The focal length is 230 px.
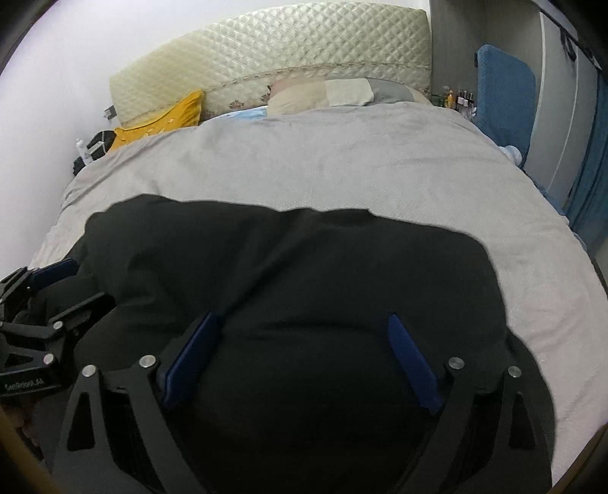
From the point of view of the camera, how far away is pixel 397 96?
653 mm

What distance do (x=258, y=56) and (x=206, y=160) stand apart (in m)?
0.700

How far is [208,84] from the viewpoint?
2.824 feet

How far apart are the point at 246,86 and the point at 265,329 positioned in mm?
1149

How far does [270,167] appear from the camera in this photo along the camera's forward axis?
1.508 feet

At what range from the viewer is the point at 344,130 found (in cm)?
53.3

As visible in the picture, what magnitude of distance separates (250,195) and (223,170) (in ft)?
0.466

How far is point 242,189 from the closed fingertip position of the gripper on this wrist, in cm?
34.7

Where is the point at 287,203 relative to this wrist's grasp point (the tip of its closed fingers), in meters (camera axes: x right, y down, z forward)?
(-0.024, -0.111, 0.242)

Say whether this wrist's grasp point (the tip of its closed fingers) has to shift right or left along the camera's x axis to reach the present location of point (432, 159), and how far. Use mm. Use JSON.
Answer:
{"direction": "right", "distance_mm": 276}

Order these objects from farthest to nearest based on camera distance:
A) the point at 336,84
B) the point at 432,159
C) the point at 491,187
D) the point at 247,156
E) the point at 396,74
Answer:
1. the point at 396,74
2. the point at 336,84
3. the point at 247,156
4. the point at 432,159
5. the point at 491,187

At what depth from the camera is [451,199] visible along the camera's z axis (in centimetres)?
32.9

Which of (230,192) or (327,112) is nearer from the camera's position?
(230,192)

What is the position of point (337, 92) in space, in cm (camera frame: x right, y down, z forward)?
(12.8, -56.9, 69.4)

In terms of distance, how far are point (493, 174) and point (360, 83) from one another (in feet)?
1.971

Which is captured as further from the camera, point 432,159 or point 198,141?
point 198,141

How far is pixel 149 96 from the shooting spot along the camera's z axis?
0.854 m

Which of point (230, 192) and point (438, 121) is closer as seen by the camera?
point (230, 192)

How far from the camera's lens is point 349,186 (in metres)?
0.383

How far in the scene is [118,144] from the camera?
0.851 meters

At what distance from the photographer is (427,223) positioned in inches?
11.83

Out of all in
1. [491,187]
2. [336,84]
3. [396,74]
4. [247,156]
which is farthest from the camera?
[396,74]

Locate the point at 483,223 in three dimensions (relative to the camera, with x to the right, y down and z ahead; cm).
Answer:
(28.9, -4.3, 28.5)

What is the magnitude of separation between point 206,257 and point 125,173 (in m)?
0.829

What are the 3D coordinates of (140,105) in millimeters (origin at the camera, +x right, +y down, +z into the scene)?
(-896, -809, 880)

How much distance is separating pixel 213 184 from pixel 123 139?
96.1 centimetres
